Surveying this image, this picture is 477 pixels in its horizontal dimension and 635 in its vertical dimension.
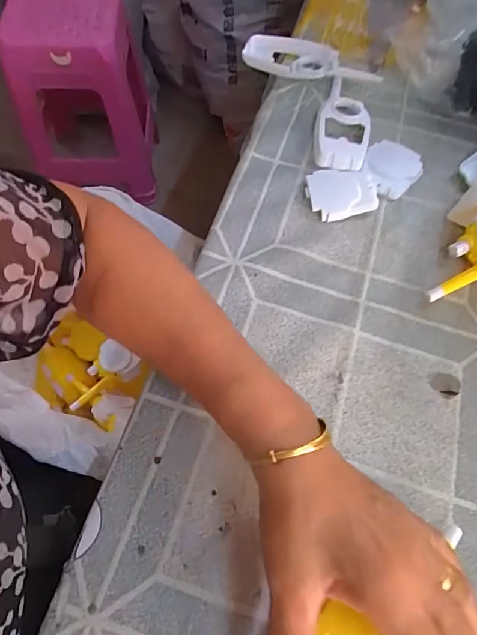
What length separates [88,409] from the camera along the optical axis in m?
0.57

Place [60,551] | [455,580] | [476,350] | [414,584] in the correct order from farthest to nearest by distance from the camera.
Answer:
[476,350], [60,551], [455,580], [414,584]

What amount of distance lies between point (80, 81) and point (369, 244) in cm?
86.8

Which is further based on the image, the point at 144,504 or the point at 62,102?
the point at 62,102

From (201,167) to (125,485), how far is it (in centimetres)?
101.0

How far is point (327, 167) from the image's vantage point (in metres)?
0.39

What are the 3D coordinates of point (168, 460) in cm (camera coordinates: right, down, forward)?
(-4.9, 10.1, 28.7)

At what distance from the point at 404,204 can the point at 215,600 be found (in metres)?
0.36

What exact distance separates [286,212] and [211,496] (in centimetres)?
25.2

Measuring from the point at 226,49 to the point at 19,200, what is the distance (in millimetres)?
1009

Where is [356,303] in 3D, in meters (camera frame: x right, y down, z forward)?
(0.101, -0.012, 0.345)

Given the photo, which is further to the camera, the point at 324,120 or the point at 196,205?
the point at 196,205

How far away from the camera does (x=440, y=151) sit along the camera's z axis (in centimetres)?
41.2

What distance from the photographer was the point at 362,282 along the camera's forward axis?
35.3 cm

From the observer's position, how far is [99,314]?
0.27 meters

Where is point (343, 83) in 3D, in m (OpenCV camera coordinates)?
(0.113, -0.252, 0.436)

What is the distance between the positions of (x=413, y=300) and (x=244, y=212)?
0.17 meters

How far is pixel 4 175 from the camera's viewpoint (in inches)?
8.98

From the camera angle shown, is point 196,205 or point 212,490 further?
point 196,205

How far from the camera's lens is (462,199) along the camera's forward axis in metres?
0.37

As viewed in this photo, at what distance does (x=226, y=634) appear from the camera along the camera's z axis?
0.24 m

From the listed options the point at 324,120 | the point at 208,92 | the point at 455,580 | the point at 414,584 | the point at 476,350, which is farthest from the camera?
the point at 208,92

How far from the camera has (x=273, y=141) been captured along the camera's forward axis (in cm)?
40.8
